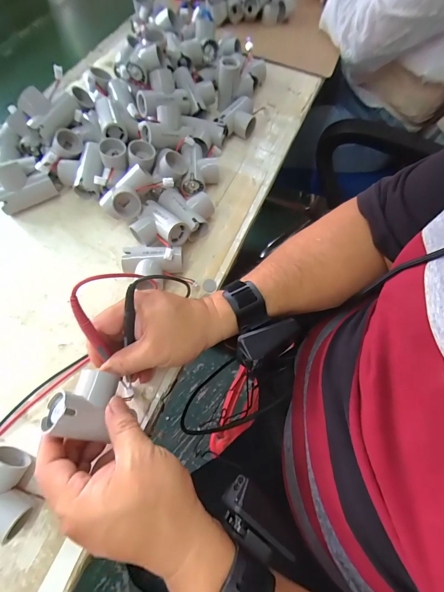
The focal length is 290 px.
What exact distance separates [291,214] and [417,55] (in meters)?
0.688

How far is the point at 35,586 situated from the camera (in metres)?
0.253

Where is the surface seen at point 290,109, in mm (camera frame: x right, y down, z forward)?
(126, -343, 532)

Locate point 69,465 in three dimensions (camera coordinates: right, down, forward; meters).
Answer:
(-0.118, 0.131, 0.224)

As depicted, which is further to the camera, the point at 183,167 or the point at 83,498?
the point at 183,167

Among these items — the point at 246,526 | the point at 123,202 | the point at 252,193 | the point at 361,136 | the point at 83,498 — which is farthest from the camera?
the point at 361,136

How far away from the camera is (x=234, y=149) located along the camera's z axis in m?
0.478

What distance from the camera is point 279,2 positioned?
63.6 centimetres

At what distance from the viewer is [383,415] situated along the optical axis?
217 mm

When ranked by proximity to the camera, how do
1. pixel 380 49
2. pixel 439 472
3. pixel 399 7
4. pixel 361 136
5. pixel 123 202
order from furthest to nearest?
1. pixel 361 136
2. pixel 380 49
3. pixel 399 7
4. pixel 123 202
5. pixel 439 472

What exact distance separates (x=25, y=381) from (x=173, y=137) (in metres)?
0.371

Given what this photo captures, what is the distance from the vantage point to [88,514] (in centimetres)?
19.4

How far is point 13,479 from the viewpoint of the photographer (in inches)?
10.24

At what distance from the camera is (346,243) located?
30.2 centimetres

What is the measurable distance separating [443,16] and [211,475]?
2.891 ft

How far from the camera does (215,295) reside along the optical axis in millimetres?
306

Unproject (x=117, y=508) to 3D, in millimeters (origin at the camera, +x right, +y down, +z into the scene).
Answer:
(-70, 142, 193)

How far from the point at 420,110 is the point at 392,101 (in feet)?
0.251

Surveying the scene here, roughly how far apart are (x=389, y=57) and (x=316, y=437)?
71.8 centimetres

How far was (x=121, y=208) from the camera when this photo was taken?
385mm

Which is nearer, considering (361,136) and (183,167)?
(183,167)

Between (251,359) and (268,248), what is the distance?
94.0 centimetres
